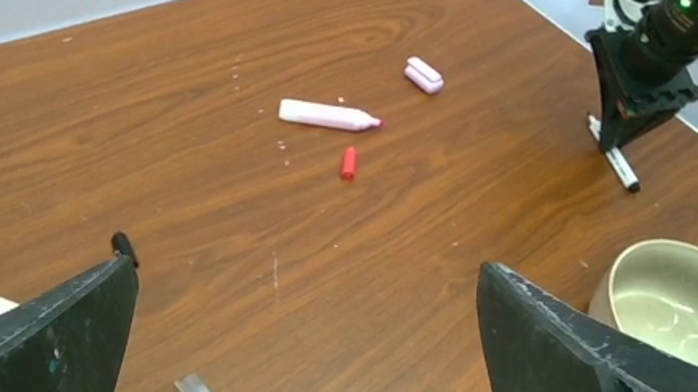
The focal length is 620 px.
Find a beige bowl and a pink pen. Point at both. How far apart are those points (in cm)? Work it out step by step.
Beige bowl: pixel (670, 294), depth ≈ 52.5 cm
Pink pen: pixel (308, 113), depth ≈ 60.4 cm
Gap across the image ≈ 35.0 cm
Depth gap = 60.4 - 52.5 = 7.9 cm
Straight-line distance = √(gap across the image² + depth gap²) = √(35.0² + 7.9²) = 35.9 cm
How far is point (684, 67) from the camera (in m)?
0.582
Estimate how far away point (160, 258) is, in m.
0.483
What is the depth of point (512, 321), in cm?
12.3
